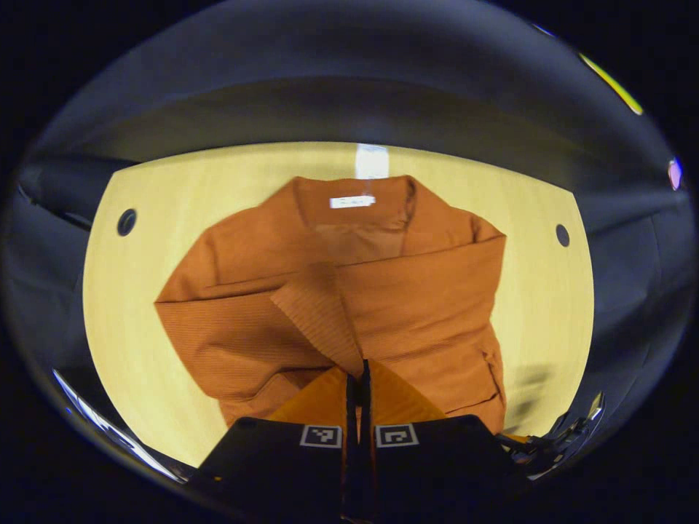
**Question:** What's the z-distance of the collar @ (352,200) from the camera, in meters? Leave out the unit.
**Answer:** 0.293

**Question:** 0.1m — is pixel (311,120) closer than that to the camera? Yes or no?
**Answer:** No.

